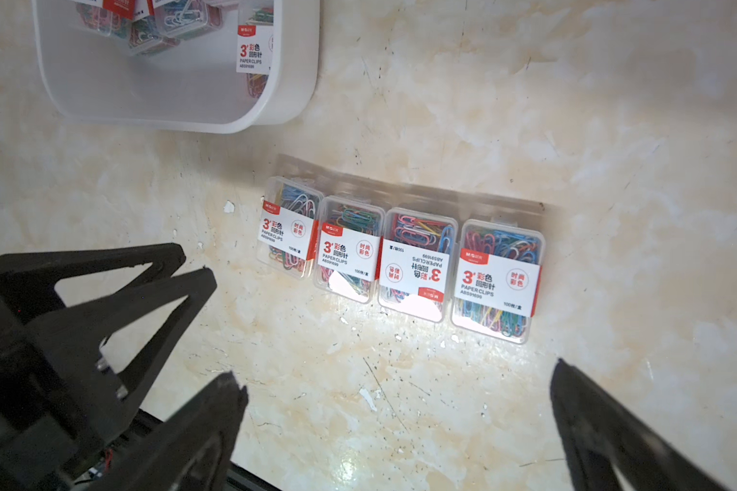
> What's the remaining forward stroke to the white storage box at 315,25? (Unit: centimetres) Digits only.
20.8
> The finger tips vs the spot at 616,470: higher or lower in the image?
higher
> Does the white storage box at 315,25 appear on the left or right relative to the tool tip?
left
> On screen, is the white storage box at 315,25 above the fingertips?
yes
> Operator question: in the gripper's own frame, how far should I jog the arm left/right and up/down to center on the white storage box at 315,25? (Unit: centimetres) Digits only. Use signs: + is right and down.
(-6.2, -9.1)
